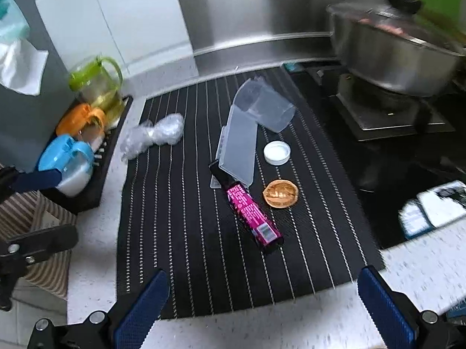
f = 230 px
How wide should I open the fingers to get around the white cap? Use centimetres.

3.3 cm

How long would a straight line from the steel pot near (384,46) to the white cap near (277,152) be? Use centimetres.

19.5 cm

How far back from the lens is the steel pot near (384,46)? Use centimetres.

19.1 cm

